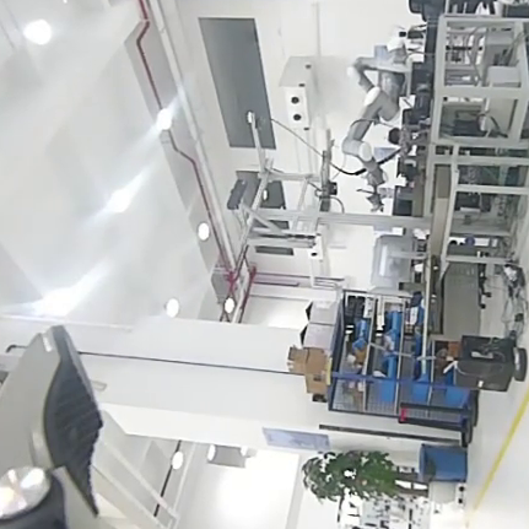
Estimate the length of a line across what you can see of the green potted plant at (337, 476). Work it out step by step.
True size ≈ 111.0 cm
Opposite edges: (303, 480), (401, 470)
Size in the image = √((401 − 303)² + (480 − 470)²) = 99 px
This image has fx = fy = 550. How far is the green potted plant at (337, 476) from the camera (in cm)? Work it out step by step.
Depth = focal length × true size ÷ size in the image = 550 × 111.0 ÷ 99 = 616.7 cm
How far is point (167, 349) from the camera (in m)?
6.367
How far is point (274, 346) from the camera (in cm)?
615.6
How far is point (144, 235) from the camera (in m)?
7.400
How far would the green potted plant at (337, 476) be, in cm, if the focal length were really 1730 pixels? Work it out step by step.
Depth = focal length × true size ÷ size in the image = 1730 × 111.0 ÷ 99 = 1939.7 cm
